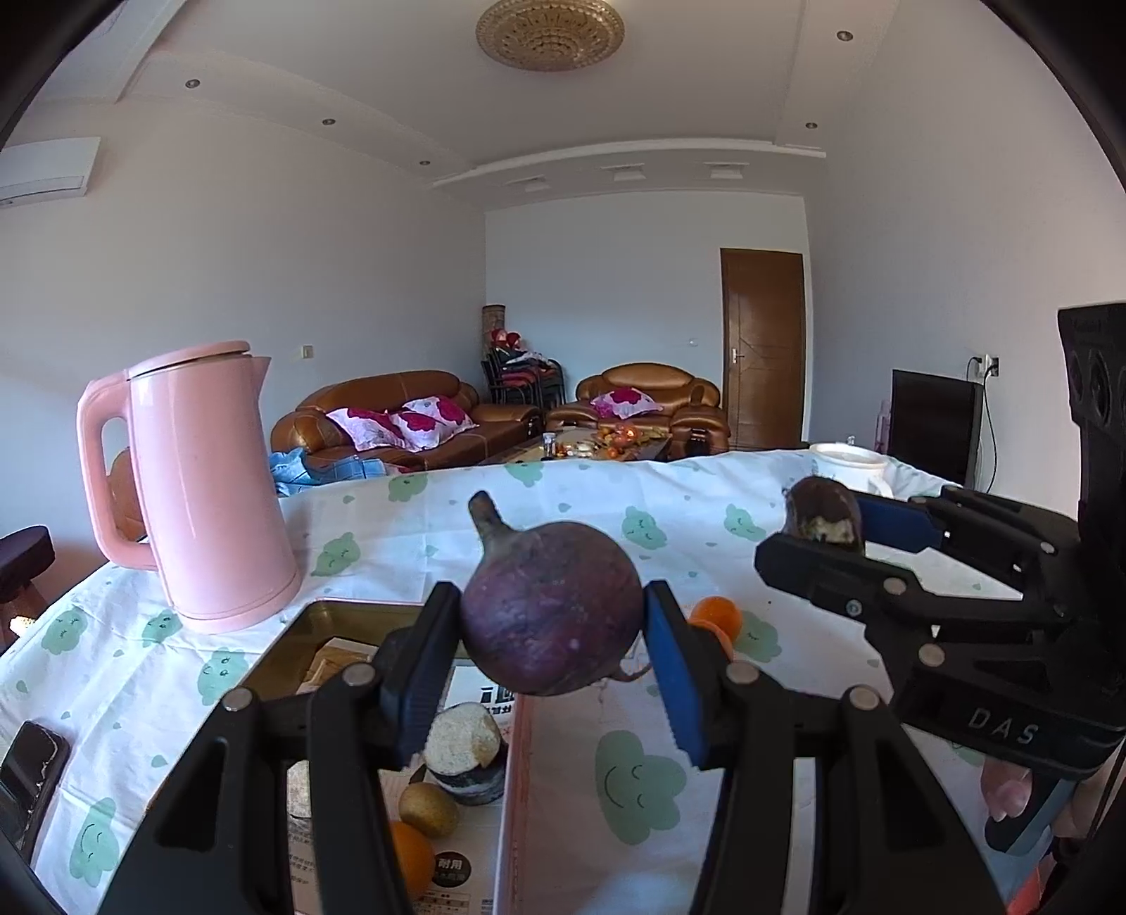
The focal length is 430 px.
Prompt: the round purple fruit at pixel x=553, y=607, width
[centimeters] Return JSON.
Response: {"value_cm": 4.5}

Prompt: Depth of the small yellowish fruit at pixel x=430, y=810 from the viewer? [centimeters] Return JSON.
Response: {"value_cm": 13.2}

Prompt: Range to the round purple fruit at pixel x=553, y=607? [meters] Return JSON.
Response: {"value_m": 0.095}

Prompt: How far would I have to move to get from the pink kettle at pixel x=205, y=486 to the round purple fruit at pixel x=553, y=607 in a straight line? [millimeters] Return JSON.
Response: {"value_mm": 310}

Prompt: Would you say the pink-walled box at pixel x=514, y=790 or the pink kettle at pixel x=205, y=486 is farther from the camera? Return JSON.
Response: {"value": "pink kettle"}

